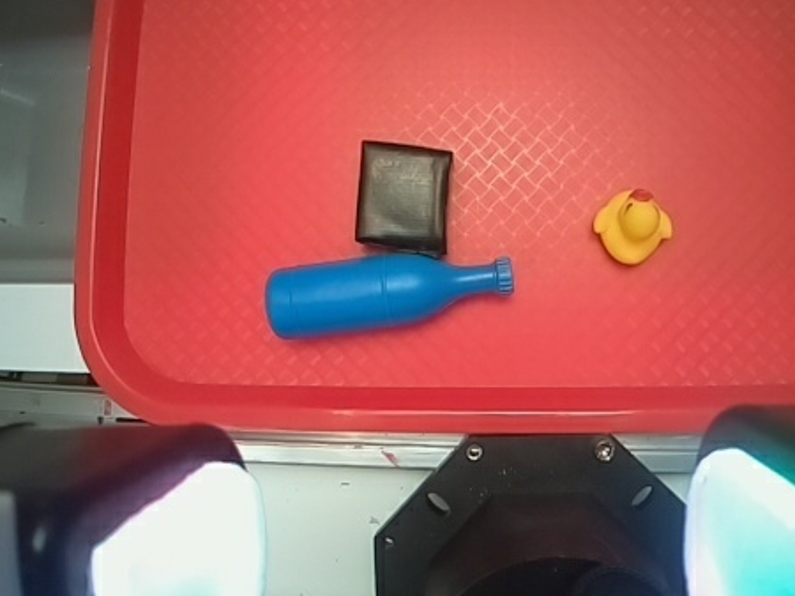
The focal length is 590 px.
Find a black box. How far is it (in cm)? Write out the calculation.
Pixel: (405, 198)
Opposite edges: (400, 249), (406, 145)
Apparent size = √((406 − 400)² + (249 − 145)²) = 104 px
Physical size ≈ 4.9 cm
Distance from the camera = focal length × physical size / apparent size = 590 × 4.9 / 104 = 27.8 cm
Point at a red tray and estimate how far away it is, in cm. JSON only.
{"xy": [502, 400], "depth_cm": 27.2}
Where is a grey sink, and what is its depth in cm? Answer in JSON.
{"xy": [0, 154], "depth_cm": 32.7}
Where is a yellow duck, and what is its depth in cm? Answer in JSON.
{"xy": [631, 227], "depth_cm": 26.7}
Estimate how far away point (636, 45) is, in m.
0.294
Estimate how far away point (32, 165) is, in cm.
32.5
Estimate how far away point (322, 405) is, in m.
0.273
